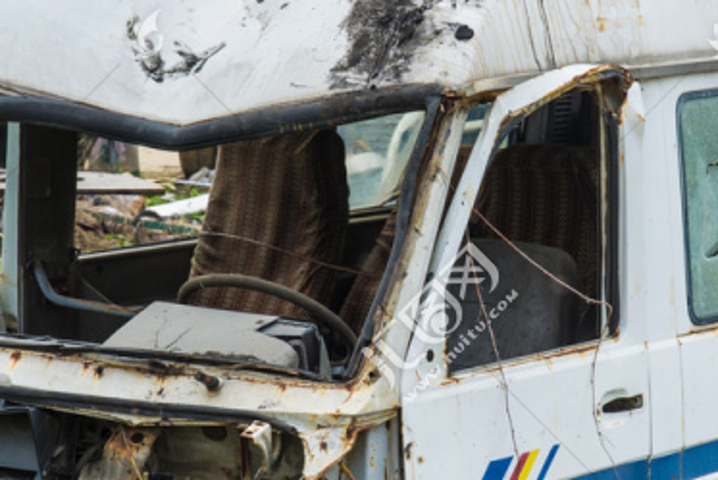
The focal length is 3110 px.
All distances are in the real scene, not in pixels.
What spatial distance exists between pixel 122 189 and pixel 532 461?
11643 mm

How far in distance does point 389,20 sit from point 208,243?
1954mm

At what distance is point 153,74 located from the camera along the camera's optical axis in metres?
7.37

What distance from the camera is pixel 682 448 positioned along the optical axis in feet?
25.7

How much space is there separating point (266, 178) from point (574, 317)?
4.07ft

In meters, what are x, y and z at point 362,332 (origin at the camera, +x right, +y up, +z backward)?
(0.01, -0.20, -6.66)

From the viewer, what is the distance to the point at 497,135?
22.8ft

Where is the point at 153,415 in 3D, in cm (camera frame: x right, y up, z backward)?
(-44, -37, -666)

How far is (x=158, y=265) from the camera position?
35.0ft

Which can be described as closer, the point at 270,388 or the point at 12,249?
the point at 270,388

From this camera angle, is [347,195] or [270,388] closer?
[270,388]

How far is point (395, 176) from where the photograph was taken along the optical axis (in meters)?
10.6

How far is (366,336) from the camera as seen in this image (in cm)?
667

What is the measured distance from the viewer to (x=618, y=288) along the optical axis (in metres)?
7.58

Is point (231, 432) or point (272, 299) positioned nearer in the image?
point (231, 432)

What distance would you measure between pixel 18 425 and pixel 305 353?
768mm

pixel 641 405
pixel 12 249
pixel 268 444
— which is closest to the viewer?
pixel 268 444

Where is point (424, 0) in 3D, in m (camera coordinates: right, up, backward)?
(0.15, 0.54, -7.04)

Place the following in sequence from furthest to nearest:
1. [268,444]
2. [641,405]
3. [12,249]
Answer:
[12,249] > [641,405] > [268,444]

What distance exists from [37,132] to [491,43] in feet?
9.46

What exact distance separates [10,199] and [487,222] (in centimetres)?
253

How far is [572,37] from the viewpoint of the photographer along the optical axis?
24.2 feet

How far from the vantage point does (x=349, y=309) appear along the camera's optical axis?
8.05 meters
